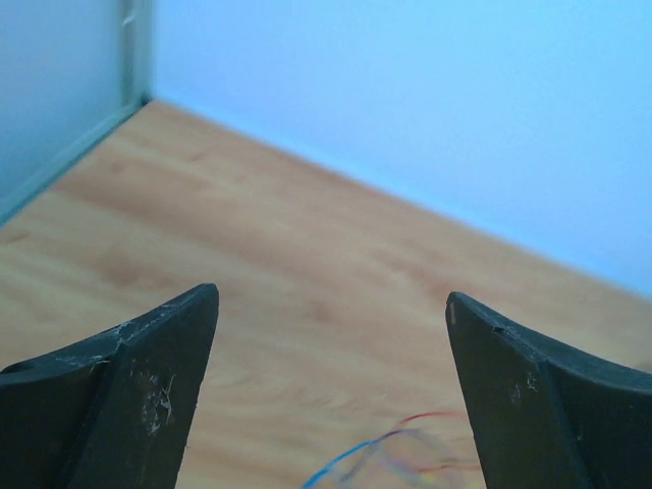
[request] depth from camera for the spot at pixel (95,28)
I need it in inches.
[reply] 17 in.
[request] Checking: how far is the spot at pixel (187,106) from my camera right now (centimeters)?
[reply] 57 cm.
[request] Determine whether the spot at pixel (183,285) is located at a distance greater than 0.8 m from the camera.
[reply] No.
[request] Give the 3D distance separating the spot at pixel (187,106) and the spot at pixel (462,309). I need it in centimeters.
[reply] 55 cm.
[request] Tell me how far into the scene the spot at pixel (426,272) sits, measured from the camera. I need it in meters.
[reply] 0.49 m.
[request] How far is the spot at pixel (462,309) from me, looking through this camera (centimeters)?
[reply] 13 cm.
